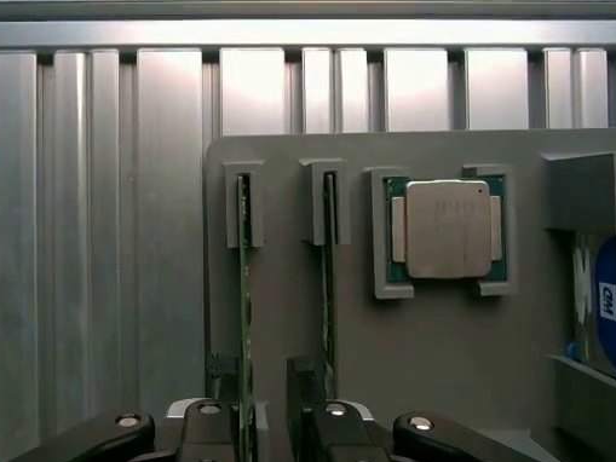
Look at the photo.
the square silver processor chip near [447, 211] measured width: 1.5 inches.
